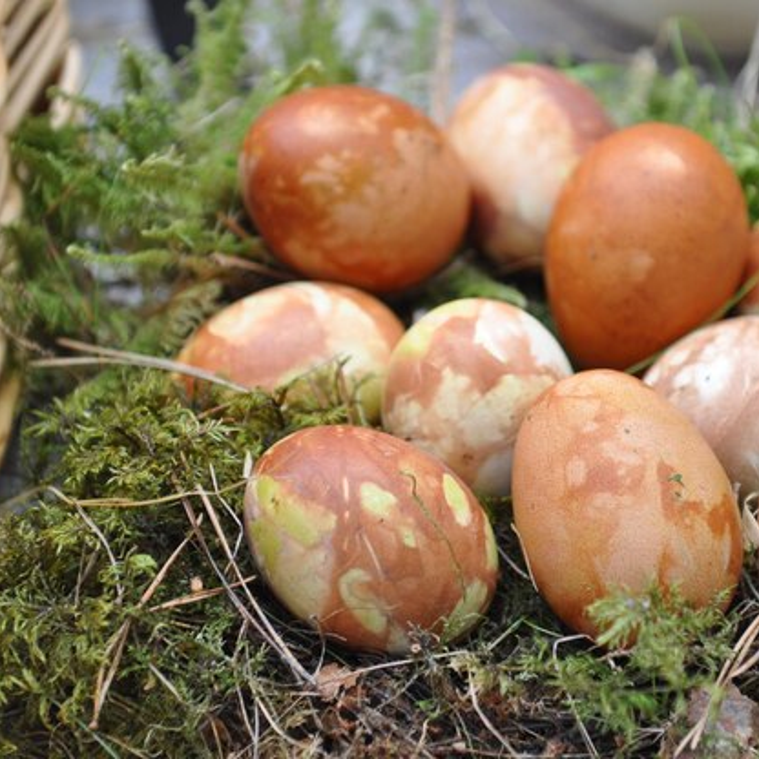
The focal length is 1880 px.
Estimate the distance between the camera and the twig located at <128, 362>. Give it in centimeters.
42.5 cm
How far back from the lens is the egg located at <621, 499> (centimeters)?
36.9 cm
Checking: how far is point <577, 132> from my camera right now (centimeters)?
46.9 cm
Work out how far point <135, 442> is from the camera's viewpoint. Give it in centimeters.
39.0 cm
From this vantage point, how far off is point <599, 168> (centimeters)?
42.7 cm
Along the viewing direction, how far away is point <677, 436> (centimeters)?
37.9 cm
Kindly provide the distance between the egg located at <621, 499> and point <677, 436>. Give it in centimeters.
2.0 cm
